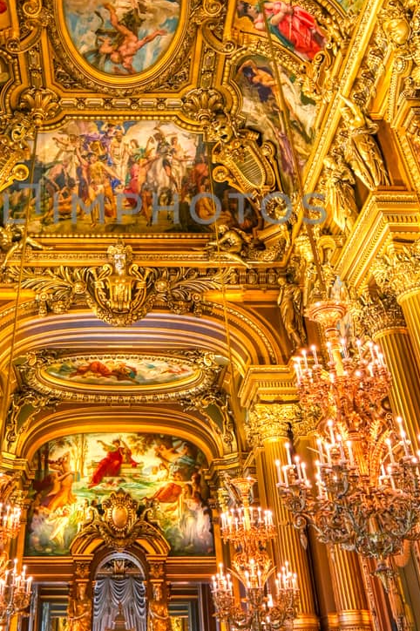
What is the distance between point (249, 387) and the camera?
15627mm

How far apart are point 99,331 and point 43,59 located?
652 cm

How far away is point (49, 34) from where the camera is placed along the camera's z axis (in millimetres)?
12376

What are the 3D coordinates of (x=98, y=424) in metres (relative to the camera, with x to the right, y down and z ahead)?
(-3.77, 3.51, 24.78)

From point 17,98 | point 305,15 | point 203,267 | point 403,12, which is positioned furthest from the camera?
point 203,267

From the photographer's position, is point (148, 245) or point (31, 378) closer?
point (148, 245)

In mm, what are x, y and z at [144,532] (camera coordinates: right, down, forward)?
(-2314, 7158, 25857)

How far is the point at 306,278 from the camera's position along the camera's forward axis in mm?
14494

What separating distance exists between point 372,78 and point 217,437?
14.9 m

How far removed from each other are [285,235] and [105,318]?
13.8ft

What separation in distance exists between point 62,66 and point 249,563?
9327 millimetres

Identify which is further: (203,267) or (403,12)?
(203,267)

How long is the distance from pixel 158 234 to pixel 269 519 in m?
6.27

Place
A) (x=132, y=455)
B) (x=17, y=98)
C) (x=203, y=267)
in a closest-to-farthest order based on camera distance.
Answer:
(x=17, y=98) < (x=203, y=267) < (x=132, y=455)

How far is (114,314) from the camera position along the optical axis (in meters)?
15.5

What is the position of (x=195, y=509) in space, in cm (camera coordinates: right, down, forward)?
(-61, 655, 2670)

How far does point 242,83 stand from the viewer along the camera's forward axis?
44.7ft

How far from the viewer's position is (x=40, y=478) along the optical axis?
2549 cm

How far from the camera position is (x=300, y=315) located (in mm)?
15226

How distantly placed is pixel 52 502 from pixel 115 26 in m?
18.0

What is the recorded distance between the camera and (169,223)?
53.1ft

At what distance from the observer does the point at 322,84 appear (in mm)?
11619
